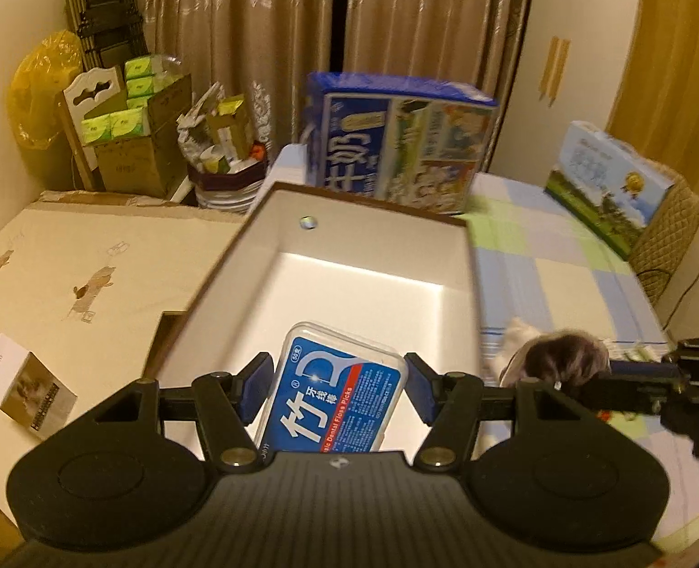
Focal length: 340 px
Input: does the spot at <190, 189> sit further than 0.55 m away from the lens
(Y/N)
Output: Y
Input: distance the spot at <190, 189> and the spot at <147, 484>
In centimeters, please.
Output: About 130.9 cm apart.
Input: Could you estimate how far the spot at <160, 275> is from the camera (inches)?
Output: Around 31.3 in.
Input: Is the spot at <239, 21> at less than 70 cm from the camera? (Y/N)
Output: N
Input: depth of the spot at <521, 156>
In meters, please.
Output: It's roughly 1.180 m from the lens.
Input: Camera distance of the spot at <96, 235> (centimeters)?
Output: Roughly 87.4 cm from the viewpoint.
